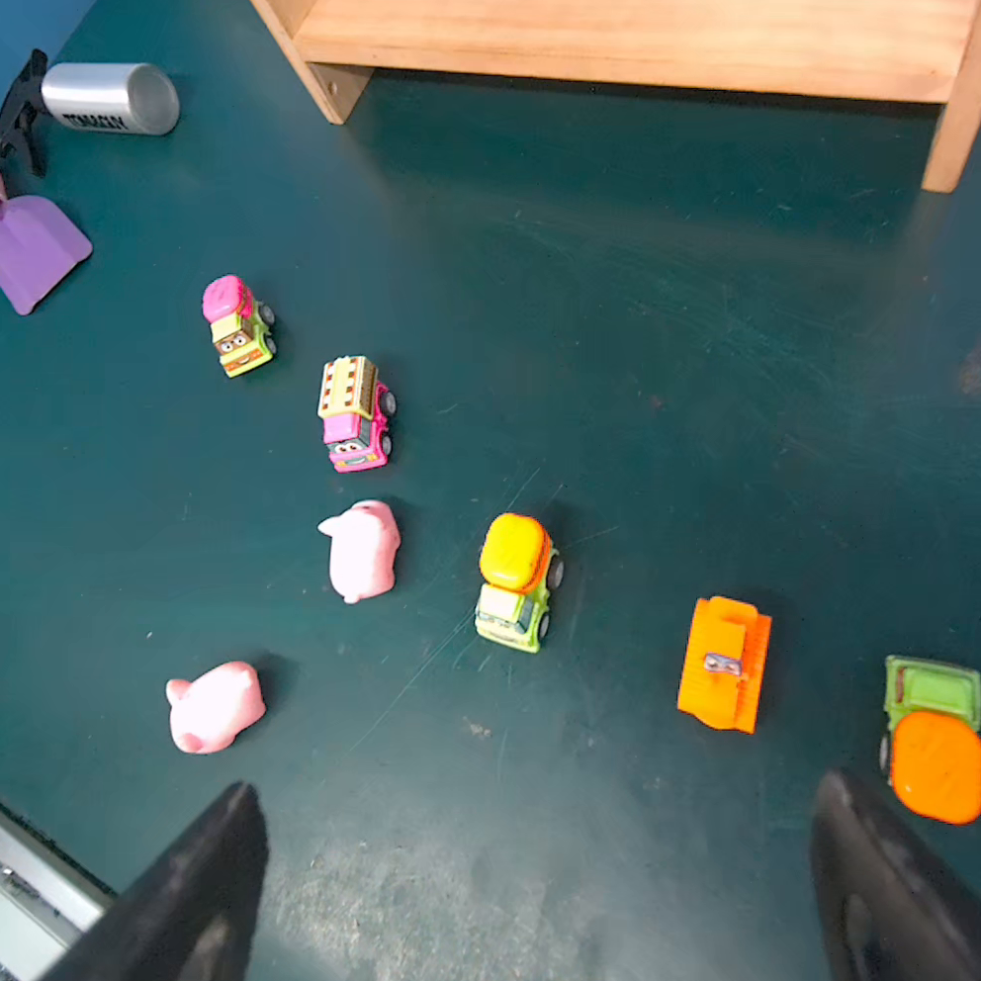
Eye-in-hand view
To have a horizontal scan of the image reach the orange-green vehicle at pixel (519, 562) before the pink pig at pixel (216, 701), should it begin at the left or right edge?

right

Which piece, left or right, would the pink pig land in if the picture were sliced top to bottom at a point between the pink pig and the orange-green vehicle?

left

